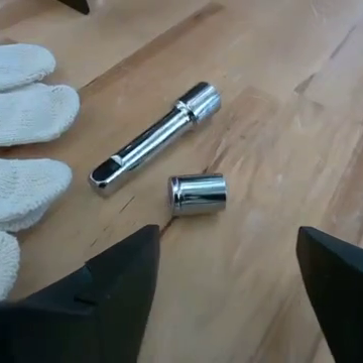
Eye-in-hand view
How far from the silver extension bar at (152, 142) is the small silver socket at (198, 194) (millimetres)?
about 32 millimetres

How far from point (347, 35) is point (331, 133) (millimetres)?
about 105 millimetres

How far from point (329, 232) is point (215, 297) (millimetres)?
about 56 millimetres

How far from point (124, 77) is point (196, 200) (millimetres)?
about 89 millimetres

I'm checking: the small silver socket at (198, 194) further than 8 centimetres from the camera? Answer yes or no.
yes

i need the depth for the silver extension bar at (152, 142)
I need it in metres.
about 0.140 metres

